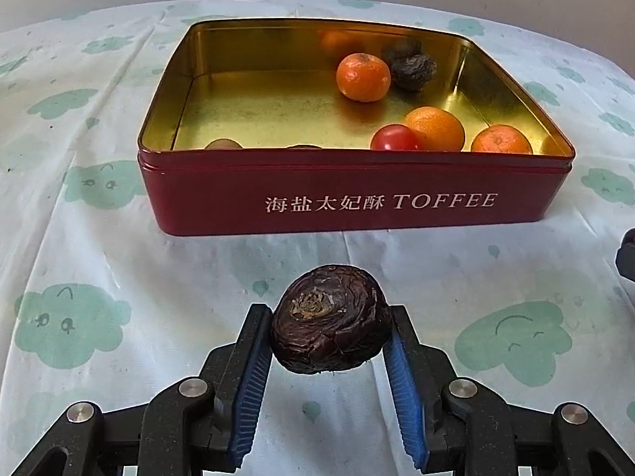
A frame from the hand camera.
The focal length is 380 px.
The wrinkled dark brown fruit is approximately 0.035 m in width.
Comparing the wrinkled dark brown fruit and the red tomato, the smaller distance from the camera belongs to the wrinkled dark brown fruit.
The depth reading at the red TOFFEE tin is 0.181 m.
